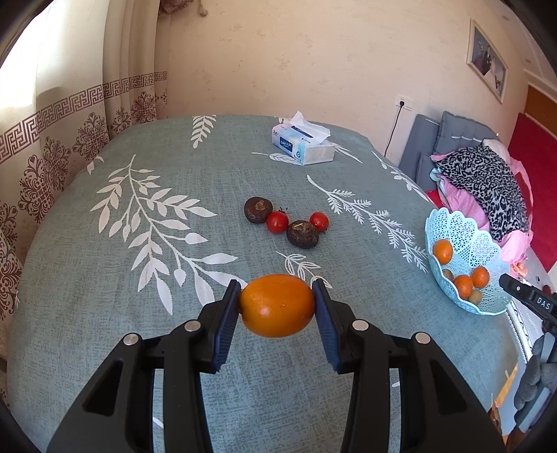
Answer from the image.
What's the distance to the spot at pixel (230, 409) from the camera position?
Roughly 12.5cm.

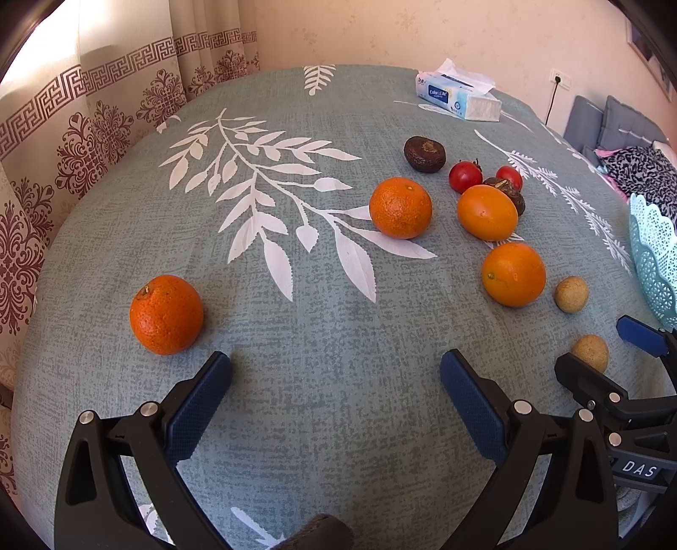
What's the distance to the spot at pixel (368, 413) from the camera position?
Roughly 9.7cm.

